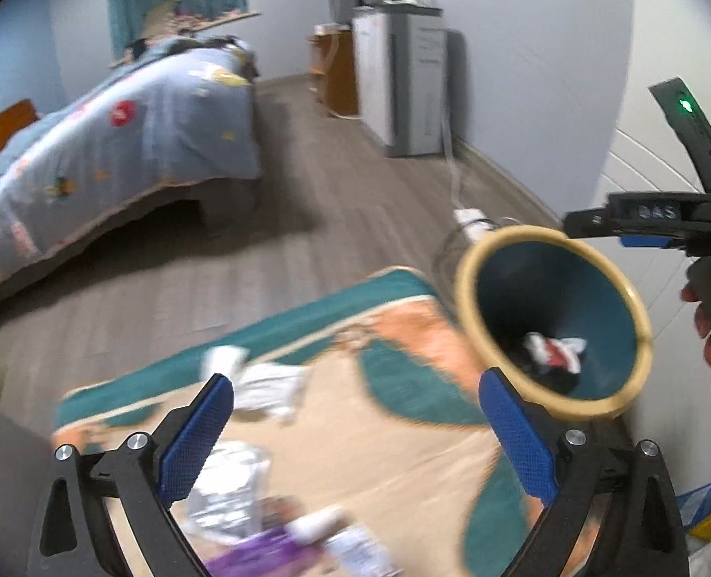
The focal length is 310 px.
The distance between the camera and the rug at (407, 458) comes out to 221 mm.
Seen from the camera, the crumpled paper at (268, 391) lies at a depth of 261 mm.
The straight-line distance between the crumpled paper at (268, 391) and the rug at (407, 458) is 136 mm.
In this image, the depth of the spot at pixel (410, 324) is roughly 300 mm.
The picture puts the spot at pixel (320, 321) at a depth of 302 mm.
